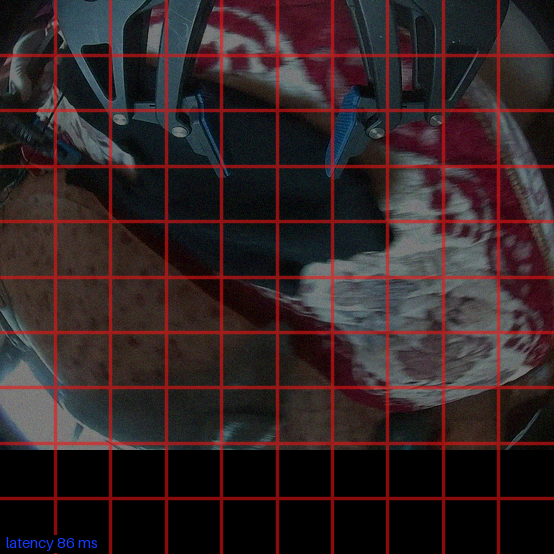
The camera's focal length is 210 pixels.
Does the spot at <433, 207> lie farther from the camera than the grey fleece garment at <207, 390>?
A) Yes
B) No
B) No
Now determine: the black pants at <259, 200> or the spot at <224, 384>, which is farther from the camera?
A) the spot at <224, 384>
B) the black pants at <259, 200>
A) the spot at <224, 384>
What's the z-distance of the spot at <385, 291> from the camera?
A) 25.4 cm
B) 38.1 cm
A) 25.4 cm
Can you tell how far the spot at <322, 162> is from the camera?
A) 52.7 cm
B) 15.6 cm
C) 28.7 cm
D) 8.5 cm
B) 15.6 cm
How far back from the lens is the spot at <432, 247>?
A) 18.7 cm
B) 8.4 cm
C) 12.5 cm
A) 18.7 cm
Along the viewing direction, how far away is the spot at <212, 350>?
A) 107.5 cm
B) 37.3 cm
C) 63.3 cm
B) 37.3 cm
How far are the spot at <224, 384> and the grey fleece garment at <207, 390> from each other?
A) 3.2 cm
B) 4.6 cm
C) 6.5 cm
B) 4.6 cm
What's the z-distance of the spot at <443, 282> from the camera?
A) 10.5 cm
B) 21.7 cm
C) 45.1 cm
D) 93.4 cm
B) 21.7 cm
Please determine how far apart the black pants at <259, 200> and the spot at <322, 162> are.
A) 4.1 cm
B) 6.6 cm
B) 6.6 cm
